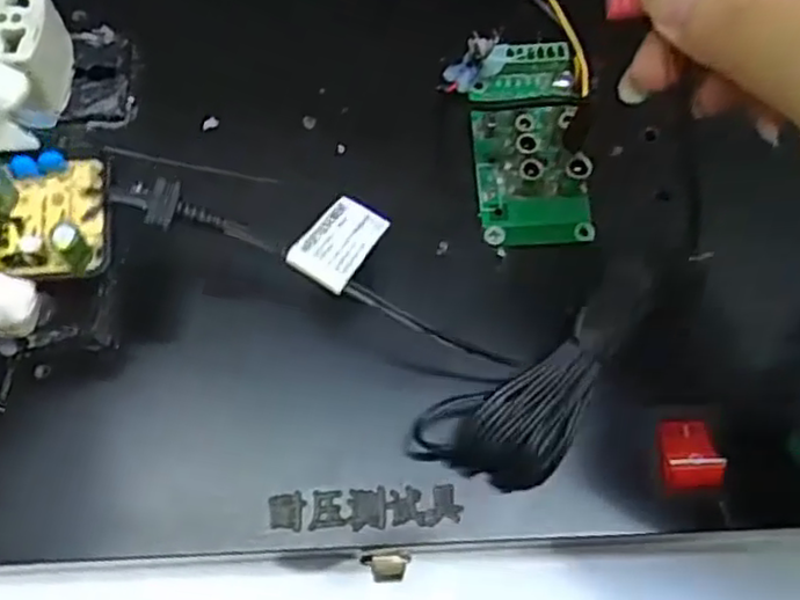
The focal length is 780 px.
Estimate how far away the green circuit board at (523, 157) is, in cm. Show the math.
Edges: (522, 44), (541, 245)
True size ~ 7.4 cm
Apparent size = sqrt((541 - 522)**2 + (245 - 44)**2) = 202 px
Distance = focal length * true size / apparent size = 780 * 7.4 / 202 = 28.6 cm
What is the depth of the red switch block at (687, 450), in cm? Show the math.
Edges: (691, 419), (691, 490)
True size ~ 2.3 cm
Apparent size = 490 - 419 = 71 px
Distance = focal length * true size / apparent size = 780 * 2.3 / 71 = 25.3 cm
